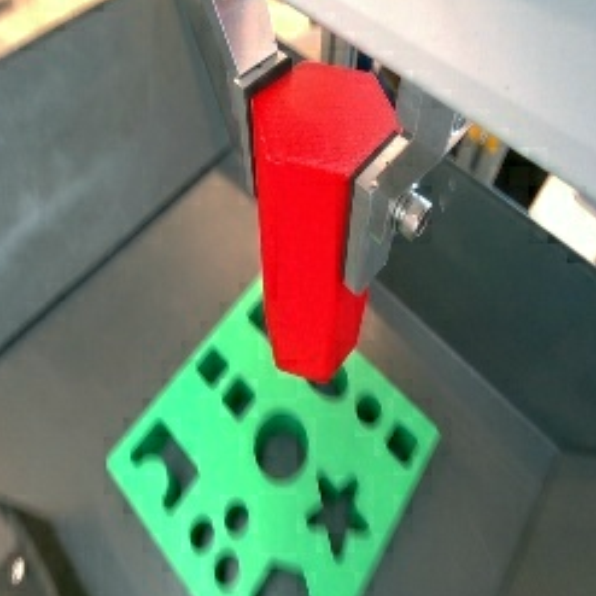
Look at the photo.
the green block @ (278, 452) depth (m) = 0.401
